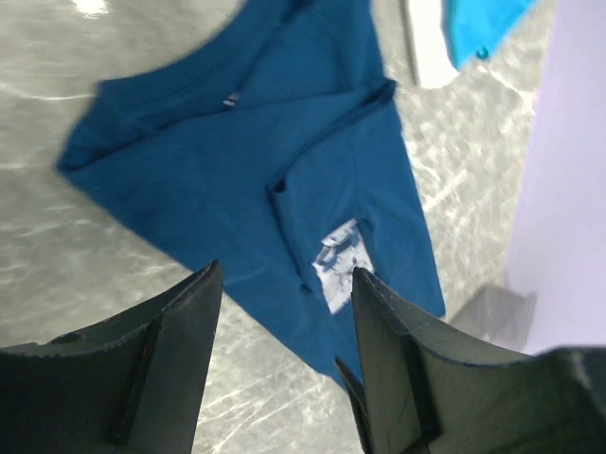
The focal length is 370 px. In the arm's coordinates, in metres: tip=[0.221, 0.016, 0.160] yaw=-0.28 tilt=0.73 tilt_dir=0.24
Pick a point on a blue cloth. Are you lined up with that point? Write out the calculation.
Blue cloth: pixel (478, 24)
Spot straight below the gripper: (168, 170)
Error right in the picture ~ 0.300 m
Error up in the picture ~ 0.081 m
Picture right, in the arm's axes = (cos(yaw), sin(yaw)) = (cos(-0.28), sin(-0.28)) = (0.961, -0.276)
Picture up, in the arm's axes = (-sin(yaw), cos(yaw)) = (0.276, 0.961)
Move = error right * picture right + error up * picture up = 0.300 * (0.961, -0.276) + 0.081 * (0.276, 0.961) = (0.311, -0.005) m
Target = tip + move = (0.221, 0.016) + (0.311, -0.005) = (0.532, 0.011) m
Length of the move = sqrt(0.311**2 + (-0.005)**2) = 0.311 m
Lined up (within 0.02 m)? 0.311 >= 0.02, so no
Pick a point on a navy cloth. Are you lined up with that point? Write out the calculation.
Navy cloth: pixel (234, 153)
Spot straight below the gripper: (168, 170)
Error right in the picture ~ 0.052 m
Error up in the picture ~ -0.002 m
Picture right, in the arm's axes = (cos(yaw), sin(yaw)) = (cos(-0.28), sin(-0.28)) = (0.961, -0.276)
Picture up, in the arm's axes = (-sin(yaw), cos(yaw)) = (0.276, 0.961)
Move = error right * picture right + error up * picture up = 0.052 * (0.961, -0.276) + (-0.002) * (0.276, 0.961) = (0.049, -0.016) m
Target = tip + move = (0.221, 0.016) + (0.049, -0.016) = (0.270, 0.000) m
Length of the move = sqrt(0.049**2 + (-0.016)**2) = 0.052 m
Lined up (within 0.02 m)? 0.052 >= 0.02, so no
